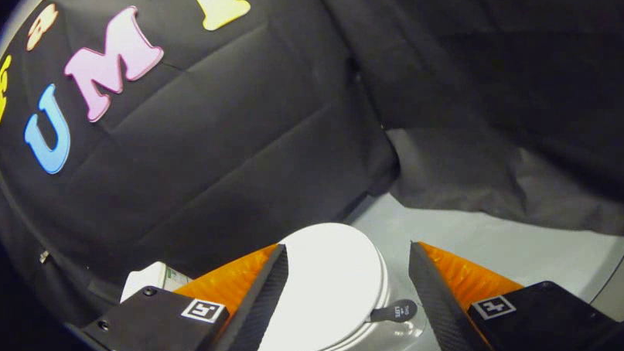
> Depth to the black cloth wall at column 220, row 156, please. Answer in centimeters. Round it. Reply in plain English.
Seen from the camera, the black cloth wall at column 220, row 156 lies at a depth of 75 cm.
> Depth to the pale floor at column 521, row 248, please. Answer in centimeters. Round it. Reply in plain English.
Seen from the camera, the pale floor at column 521, row 248 lies at a depth of 48 cm.
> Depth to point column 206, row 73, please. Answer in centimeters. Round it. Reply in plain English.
Seen from the camera, point column 206, row 73 lies at a depth of 66 cm.
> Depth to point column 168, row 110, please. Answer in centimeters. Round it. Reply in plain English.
Seen from the camera, point column 168, row 110 lies at a depth of 66 cm.
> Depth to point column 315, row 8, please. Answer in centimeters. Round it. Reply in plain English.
Seen from the camera, point column 315, row 8 lies at a depth of 67 cm.
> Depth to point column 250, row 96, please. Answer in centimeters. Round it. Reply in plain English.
Seen from the camera, point column 250, row 96 lies at a depth of 72 cm.
